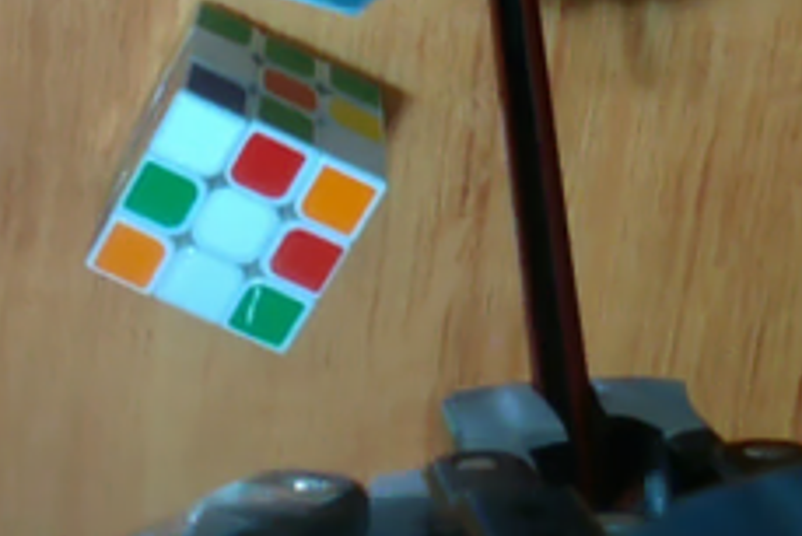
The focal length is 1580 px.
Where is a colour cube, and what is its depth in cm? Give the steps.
Position in the image: (253, 183)
Edge pixels: (189, 312), (311, 55)
Size in the image = sqrt((311 - 189)^2 + (312 - 55)^2) = 284 px
Real size ≈ 7.3 cm
Depth = focal length * real size / size in the image = 1580 * 7.3 / 284 = 40.6 cm
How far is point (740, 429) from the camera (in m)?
0.467
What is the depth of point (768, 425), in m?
0.466
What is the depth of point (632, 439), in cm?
16.7
